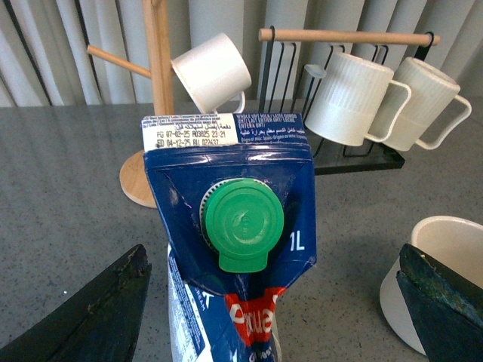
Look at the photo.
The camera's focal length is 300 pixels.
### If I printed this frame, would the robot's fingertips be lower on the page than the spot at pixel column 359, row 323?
no

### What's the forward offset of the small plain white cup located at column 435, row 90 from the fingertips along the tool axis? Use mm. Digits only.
284

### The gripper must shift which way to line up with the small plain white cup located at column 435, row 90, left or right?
right

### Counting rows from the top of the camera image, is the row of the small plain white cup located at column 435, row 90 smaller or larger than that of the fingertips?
smaller

